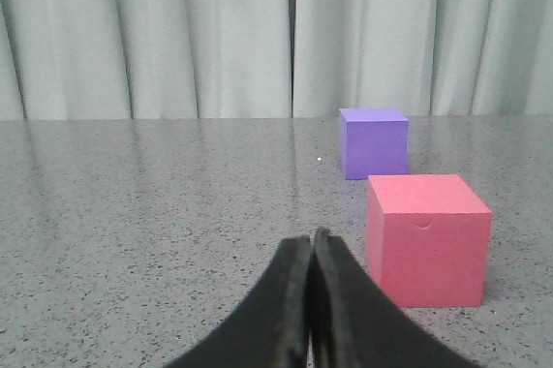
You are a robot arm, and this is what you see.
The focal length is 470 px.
nearest to cam (the purple cube at (373, 134)|the pink cube at (427, 221)) - the pink cube
width across the pink cube at (427, 221) - 0.077 metres
spatial distance the purple cube at (373, 134) to the pink cube at (427, 221) - 0.206 metres
